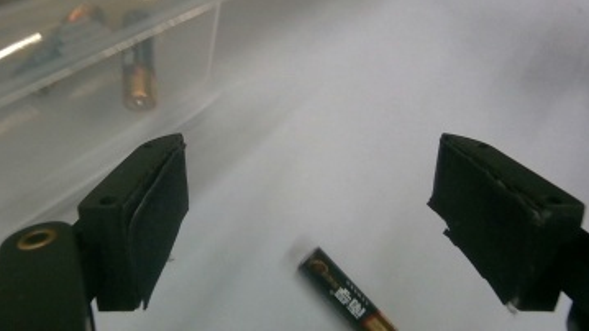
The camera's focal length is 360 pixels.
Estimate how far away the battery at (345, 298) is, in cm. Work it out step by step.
Real size ≈ 1.3 cm
Endpoints: (335, 309), (357, 287)
Apparent size = √((357 - 335)² + (309 - 287)²) = 31 px
Distance = focal length × real size / apparent size = 360 × 1.3 / 31 = 15.1 cm
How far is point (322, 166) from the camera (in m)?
0.196
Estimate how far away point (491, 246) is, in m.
0.077
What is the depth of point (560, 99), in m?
0.271
